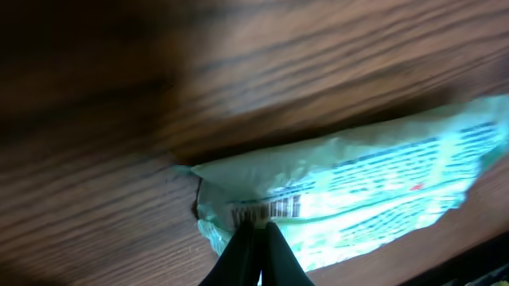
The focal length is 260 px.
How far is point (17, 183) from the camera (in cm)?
7.0
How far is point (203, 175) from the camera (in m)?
0.087
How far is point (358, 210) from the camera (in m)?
0.102
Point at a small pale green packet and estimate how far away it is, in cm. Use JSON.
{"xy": [355, 186], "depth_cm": 9.4}
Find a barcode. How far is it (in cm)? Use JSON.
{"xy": [255, 213], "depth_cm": 9.1}
